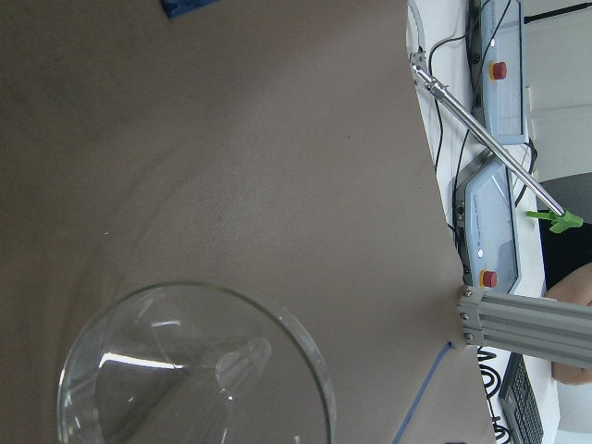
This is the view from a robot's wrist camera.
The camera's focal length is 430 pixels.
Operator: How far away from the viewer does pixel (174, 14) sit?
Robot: Somewhere near 21.3 centimetres.
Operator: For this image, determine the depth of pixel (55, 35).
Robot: Depth: 17.5 centimetres.
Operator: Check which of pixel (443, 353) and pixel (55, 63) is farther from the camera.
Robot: Pixel (443, 353).
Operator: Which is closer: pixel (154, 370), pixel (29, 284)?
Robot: Pretty sure it's pixel (29, 284).
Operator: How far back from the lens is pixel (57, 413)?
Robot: I'd estimate 18.2 centimetres.
